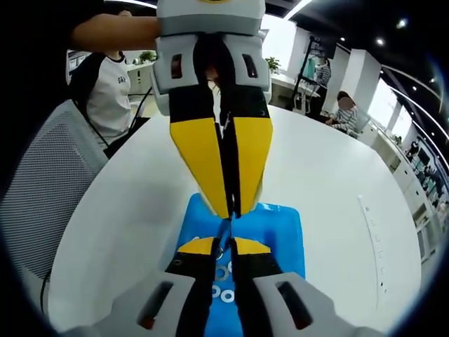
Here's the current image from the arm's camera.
Looking at point (252, 70) and point (141, 71), the camera sits closer to point (252, 70).
Measured in 3D, the distance from point (248, 166) to point (252, 78) is 53 mm.
Judging by eye, point (154, 203) is 190 mm from the camera.
Between point (169, 70) and point (141, 71), the distance is 3526 mm.
The range from the camera to point (248, 166) is 67 mm.
The z-distance from the camera to point (260, 258) is 75 mm.
Seen from the camera, point (169, 70) lies at a depth of 67 mm.
